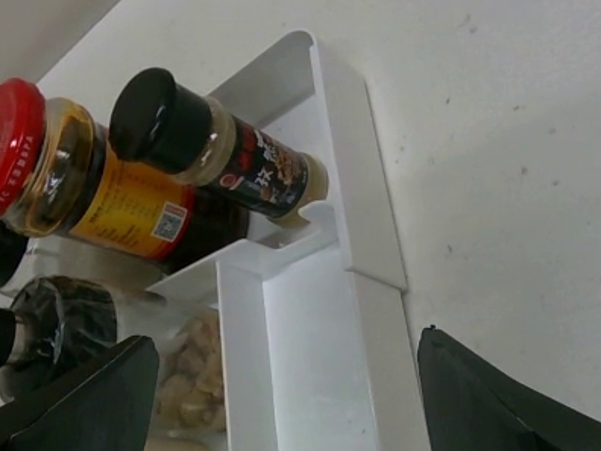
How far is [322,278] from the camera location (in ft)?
0.96

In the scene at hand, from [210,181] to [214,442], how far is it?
12.8 cm

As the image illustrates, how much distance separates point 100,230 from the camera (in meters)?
0.29

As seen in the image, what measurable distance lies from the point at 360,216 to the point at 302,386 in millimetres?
88

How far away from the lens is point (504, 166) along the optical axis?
0.830 feet

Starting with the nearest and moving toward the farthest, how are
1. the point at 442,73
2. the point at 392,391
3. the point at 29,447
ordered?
the point at 29,447 → the point at 392,391 → the point at 442,73

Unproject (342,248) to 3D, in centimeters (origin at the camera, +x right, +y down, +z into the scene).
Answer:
(1.7, 0.9, 24.0)

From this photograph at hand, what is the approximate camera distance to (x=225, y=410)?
0.27m

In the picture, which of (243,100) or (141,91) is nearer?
(141,91)

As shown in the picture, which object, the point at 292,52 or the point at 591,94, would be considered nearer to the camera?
the point at 591,94

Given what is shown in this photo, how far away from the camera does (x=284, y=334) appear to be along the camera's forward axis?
299 mm

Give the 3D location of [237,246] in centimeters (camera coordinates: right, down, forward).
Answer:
(-3.1, 1.1, 29.2)

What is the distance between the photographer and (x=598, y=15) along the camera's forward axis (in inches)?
9.71

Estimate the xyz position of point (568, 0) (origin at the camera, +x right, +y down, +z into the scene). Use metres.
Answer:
(0.114, -0.095, 0.257)

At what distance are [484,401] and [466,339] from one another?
0.15m

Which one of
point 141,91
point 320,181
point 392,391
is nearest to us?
point 392,391

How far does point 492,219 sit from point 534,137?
0.124 feet

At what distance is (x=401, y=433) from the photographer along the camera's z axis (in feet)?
0.72

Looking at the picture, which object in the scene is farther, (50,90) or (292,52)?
(50,90)

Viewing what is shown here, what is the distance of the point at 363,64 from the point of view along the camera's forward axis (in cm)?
32.5

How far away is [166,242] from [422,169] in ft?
0.44

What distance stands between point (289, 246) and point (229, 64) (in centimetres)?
16.7

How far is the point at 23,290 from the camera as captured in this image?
0.826 feet
